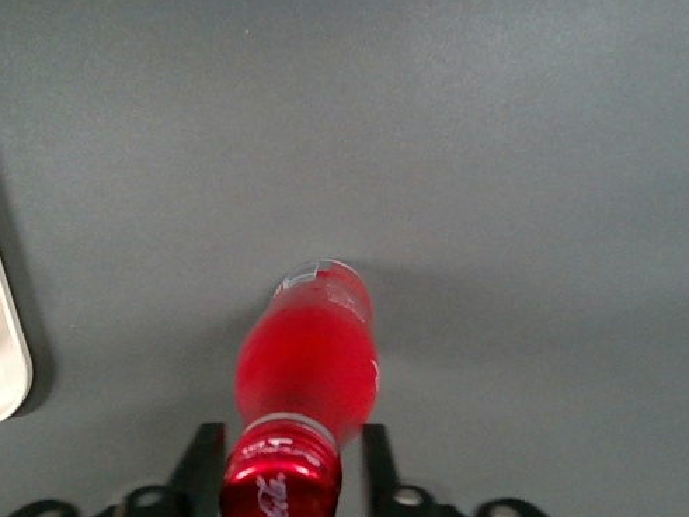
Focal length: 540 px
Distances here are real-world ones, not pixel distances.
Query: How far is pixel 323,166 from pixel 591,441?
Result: 21.3 centimeters
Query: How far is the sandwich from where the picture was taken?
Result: sandwich not found
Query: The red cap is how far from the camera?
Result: 11.4 centimeters
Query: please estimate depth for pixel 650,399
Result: 30.2 centimeters
